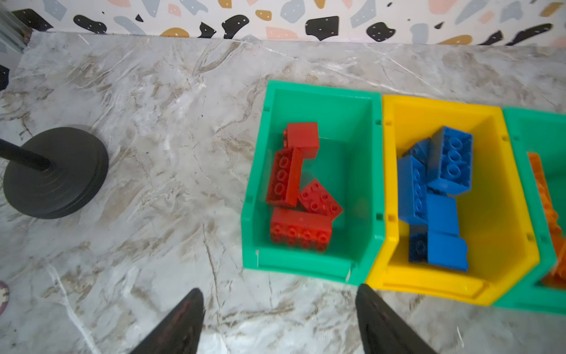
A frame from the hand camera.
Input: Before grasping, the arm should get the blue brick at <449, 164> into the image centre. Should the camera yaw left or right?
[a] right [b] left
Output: a
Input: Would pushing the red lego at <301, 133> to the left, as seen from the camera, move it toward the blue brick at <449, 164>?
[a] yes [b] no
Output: b
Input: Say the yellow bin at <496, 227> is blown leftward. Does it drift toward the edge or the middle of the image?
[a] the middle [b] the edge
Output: a
